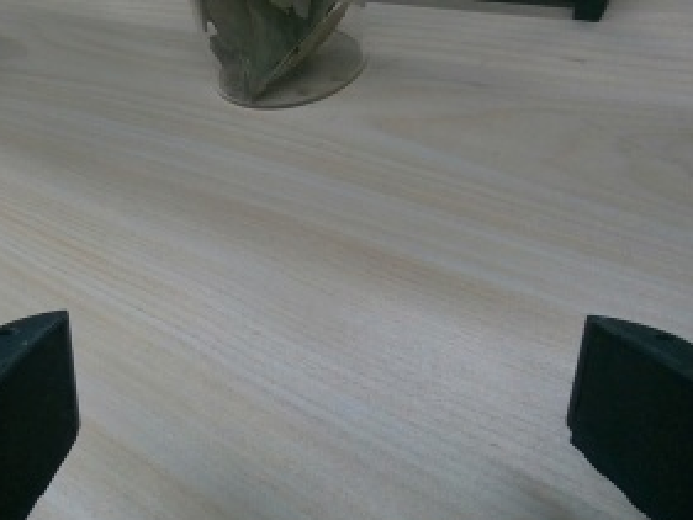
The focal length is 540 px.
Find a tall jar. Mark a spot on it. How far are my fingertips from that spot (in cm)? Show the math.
Where the fingertips would meet: at (315, 326), depth ≈ 11.2 cm
Tall jar: at (287, 48), depth ≈ 19.4 cm
Forward = object depth − fingertip depth = 19.4 − 11.2 = 8.2 cm
Right of the fingertips ≈ -0.4 cm
Down from the fingertips ≈ -9.6 cm
Straight-line distance = √(forward² + right² + down²) = √(8.2² + (-0.4)² + (-9.6)²) = 12.6 cm
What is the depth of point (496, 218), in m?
0.152
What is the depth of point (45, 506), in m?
0.121
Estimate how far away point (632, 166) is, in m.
0.156
